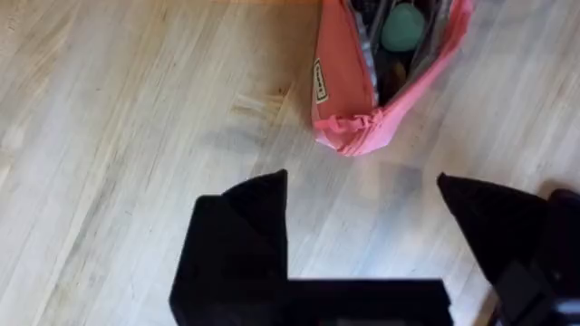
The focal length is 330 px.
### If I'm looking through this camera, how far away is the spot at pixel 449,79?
33.7 cm

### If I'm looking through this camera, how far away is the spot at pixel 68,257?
34.7 cm

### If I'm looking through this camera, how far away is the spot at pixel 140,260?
34.6 cm

